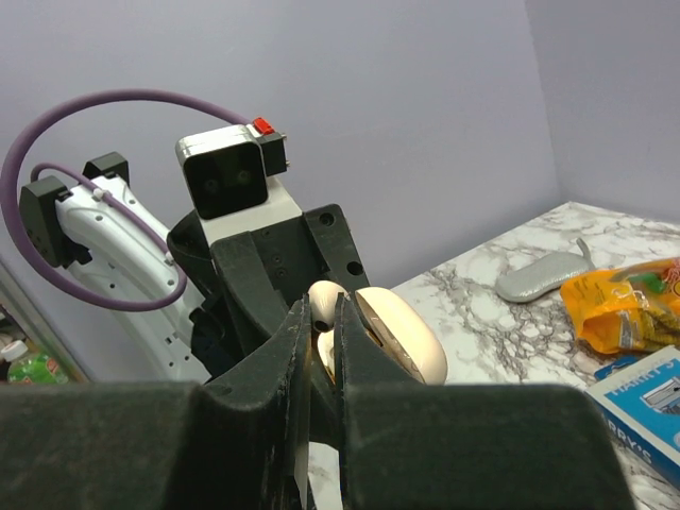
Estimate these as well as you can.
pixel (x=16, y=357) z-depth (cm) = 66
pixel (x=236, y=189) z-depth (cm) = 23
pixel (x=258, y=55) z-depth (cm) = 68
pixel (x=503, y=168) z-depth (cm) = 88
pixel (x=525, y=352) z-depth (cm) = 56
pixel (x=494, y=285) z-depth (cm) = 73
